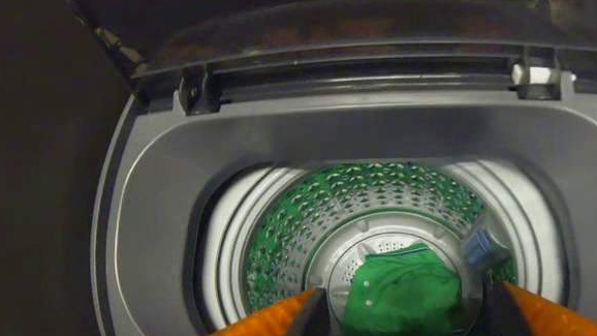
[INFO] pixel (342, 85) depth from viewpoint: 20.6 centimeters
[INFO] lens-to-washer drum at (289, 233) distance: 25.7 centimeters
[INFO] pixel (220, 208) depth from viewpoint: 26.9 centimeters
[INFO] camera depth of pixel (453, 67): 18.3 centimeters
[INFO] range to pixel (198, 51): 21.0 centimeters
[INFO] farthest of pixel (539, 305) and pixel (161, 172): pixel (161, 172)
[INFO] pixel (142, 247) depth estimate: 22.0 centimeters
